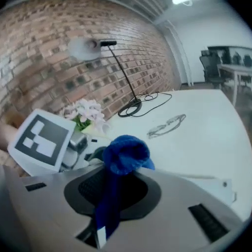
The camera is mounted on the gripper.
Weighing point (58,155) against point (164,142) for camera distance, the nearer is point (58,155).
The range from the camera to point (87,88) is 34.8 centimeters.
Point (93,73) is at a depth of 35.4 centimeters.
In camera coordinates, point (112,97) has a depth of 46.7 centimeters.
